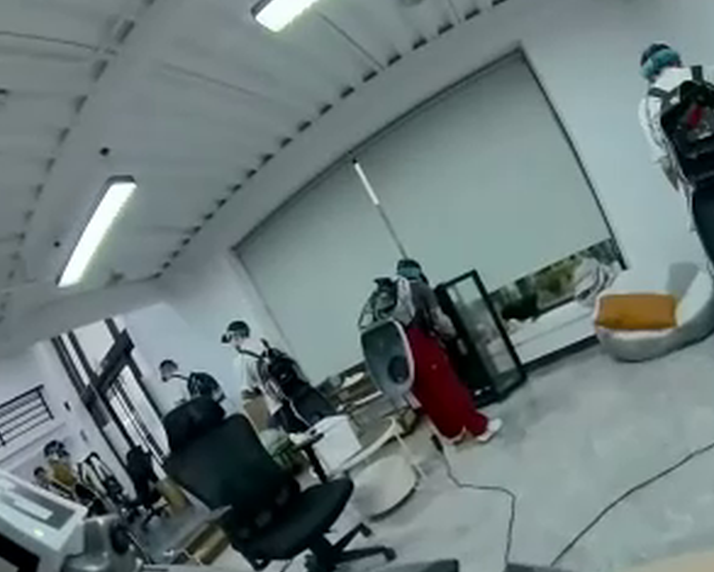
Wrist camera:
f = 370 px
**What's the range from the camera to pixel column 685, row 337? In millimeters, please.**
approx. 1673 millimeters

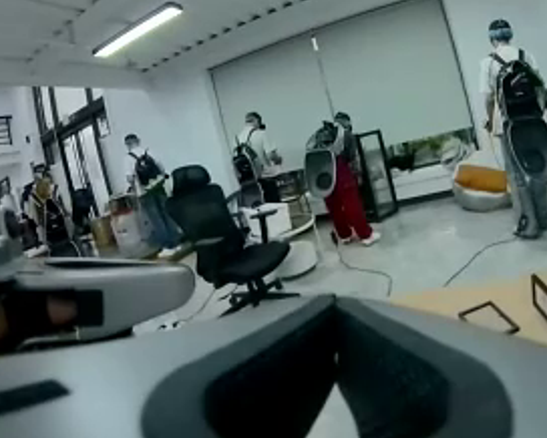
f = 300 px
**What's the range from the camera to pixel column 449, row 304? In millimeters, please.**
approx. 958 millimeters

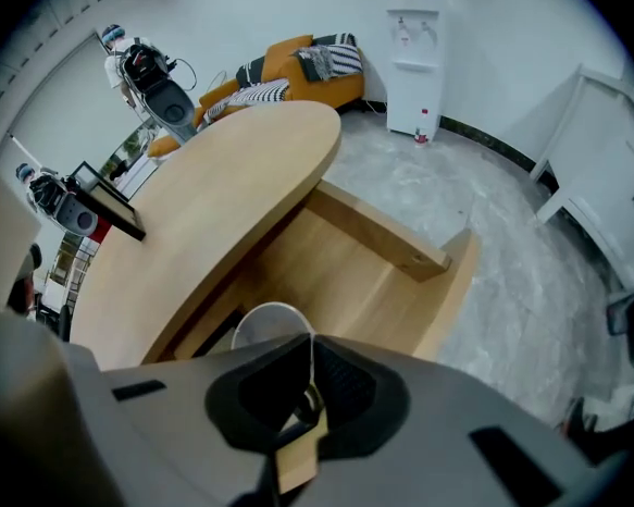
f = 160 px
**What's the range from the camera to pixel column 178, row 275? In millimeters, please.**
approx. 117 millimeters

